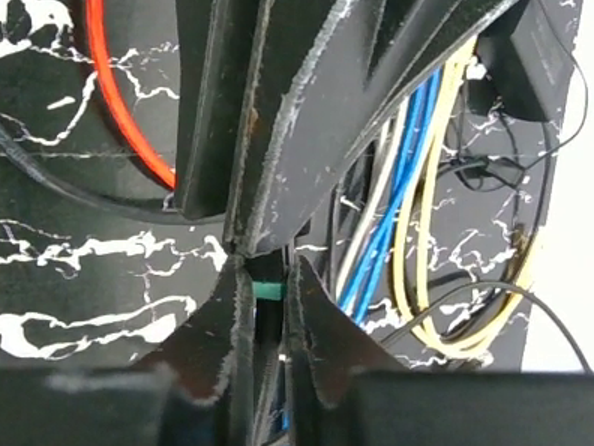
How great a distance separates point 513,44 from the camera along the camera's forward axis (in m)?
0.41

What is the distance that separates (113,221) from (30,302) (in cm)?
4.9

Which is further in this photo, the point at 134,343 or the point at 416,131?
the point at 416,131

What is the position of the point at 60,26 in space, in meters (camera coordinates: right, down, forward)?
(-0.096, -0.080, 0.230)

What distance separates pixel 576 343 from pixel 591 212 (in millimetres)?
131

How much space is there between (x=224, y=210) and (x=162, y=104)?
167mm

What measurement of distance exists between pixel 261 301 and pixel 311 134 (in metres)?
0.04

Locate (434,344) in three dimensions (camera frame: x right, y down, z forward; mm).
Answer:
(110, 97, 482)

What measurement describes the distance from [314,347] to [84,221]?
0.20m

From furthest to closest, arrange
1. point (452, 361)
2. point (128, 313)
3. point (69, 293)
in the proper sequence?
point (452, 361)
point (128, 313)
point (69, 293)

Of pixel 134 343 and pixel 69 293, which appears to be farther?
pixel 69 293

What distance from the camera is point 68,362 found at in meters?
0.27

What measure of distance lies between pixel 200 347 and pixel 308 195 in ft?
0.11

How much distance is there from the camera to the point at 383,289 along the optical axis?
1.409 ft

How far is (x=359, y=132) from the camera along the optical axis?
0.357 feet

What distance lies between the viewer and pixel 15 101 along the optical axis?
226 mm

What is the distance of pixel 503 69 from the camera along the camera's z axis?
0.45m

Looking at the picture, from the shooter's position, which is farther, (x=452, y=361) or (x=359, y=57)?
(x=452, y=361)

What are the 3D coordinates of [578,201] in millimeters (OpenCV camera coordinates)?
(276, -21, 583)

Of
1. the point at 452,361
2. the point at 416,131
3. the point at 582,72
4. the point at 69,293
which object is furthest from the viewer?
the point at 582,72

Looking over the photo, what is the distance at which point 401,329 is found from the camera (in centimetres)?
42.9

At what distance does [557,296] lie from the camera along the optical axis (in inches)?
23.91

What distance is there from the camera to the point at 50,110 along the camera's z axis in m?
0.24
